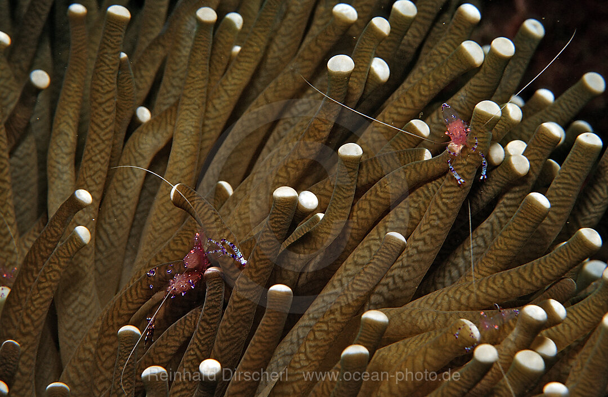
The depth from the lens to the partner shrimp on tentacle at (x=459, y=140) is 6 inches.
